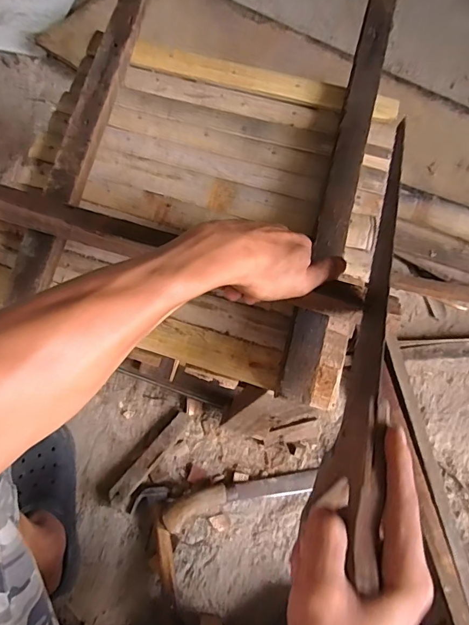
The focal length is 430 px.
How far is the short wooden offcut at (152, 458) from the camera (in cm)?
75.7
